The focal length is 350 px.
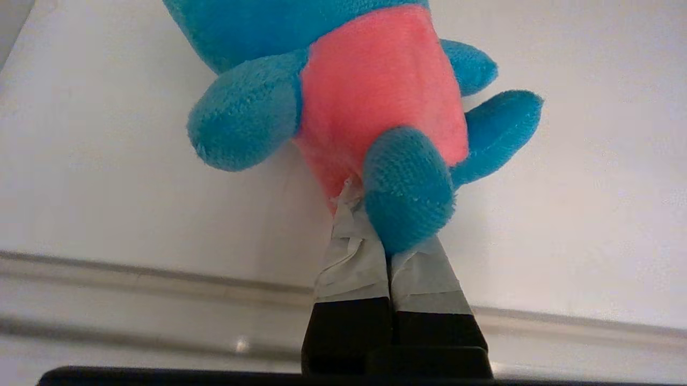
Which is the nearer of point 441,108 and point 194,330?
point 441,108

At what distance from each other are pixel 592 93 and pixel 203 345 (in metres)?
0.291

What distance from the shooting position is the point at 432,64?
0.436 ft

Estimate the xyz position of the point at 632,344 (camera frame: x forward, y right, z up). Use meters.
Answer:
(0.193, 0.161, -0.082)

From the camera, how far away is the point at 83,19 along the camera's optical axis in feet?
0.685

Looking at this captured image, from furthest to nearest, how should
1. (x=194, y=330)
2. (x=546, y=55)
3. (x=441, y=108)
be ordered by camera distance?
1. (x=546, y=55)
2. (x=194, y=330)
3. (x=441, y=108)

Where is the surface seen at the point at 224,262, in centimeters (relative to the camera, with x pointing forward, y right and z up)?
(17.8, -6.1, -3.4)

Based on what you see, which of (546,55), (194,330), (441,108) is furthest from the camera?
(546,55)

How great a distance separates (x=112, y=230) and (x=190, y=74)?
0.099 m

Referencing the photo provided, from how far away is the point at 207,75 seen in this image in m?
0.209

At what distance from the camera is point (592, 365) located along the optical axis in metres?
0.189

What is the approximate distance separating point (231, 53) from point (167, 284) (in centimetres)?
11.6

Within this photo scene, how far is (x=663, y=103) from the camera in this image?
24.7 cm

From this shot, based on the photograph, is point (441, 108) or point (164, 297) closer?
point (441, 108)

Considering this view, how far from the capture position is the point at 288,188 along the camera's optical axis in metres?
0.194

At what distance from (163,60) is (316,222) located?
13.5 centimetres

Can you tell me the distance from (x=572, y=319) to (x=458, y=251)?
2.89 inches

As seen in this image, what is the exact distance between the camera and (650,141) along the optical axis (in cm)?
23.5

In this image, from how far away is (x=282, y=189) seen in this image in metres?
0.194

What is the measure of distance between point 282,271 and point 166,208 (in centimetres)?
6.9

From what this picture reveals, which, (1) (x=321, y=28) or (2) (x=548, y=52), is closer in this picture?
(1) (x=321, y=28)

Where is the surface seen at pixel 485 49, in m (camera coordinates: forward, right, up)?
(0.241, 0.098, 0.103)

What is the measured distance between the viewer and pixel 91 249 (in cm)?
17.3
